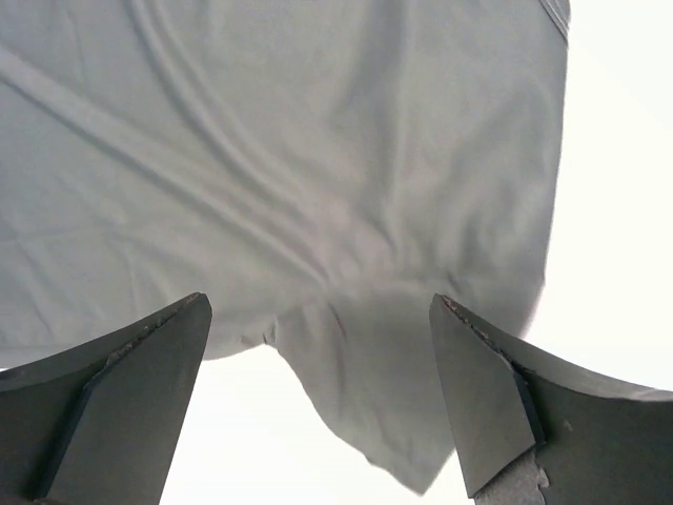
Operator: Tell me: point (x=508, y=324) or point (x=202, y=214), which is nearer the camera?
Robot: point (x=508, y=324)
Operator: When you look at this photo, can you tell me which of the two, point (x=562, y=286) or point (x=97, y=424), is positioned farther away from the camera that took it?
Robot: point (x=562, y=286)
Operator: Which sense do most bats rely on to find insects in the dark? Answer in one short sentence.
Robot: Most bats use their hearing, listening for the echoes of their own calls.
Operator: Compute the depth of the spot at (x=400, y=411) in camera coordinates.
Robot: roughly 0.271 metres
Operator: Tell me the distance from the camera to point (x=270, y=210).
Robot: roughly 0.277 metres
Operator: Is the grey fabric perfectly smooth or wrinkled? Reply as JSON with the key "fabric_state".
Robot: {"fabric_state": "wrinkled"}
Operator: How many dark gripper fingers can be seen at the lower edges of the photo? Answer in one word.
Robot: Two
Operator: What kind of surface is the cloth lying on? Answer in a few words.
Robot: A plain white surface
